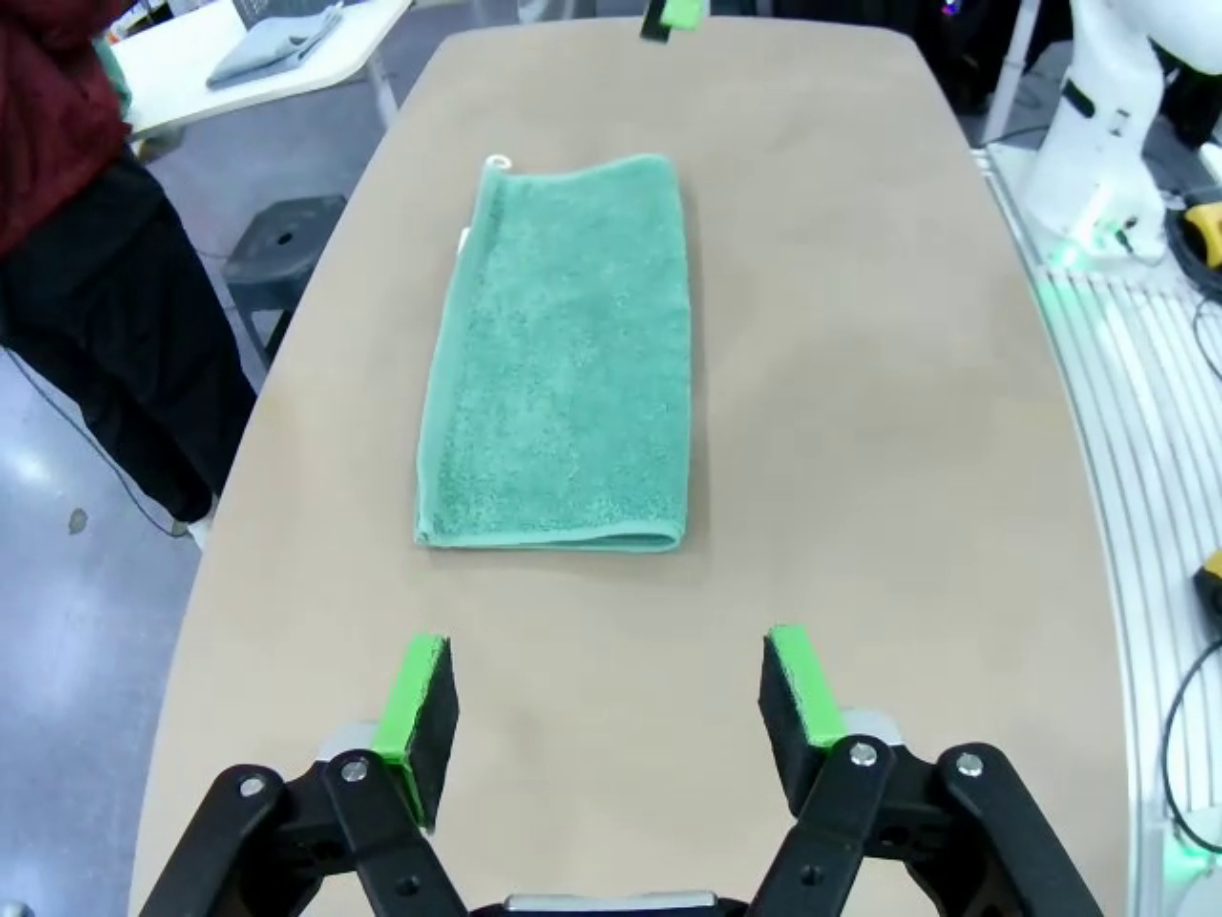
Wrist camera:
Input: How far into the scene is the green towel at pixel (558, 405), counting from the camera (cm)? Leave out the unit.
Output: 44.0
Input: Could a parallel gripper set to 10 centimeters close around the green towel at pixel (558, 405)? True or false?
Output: false
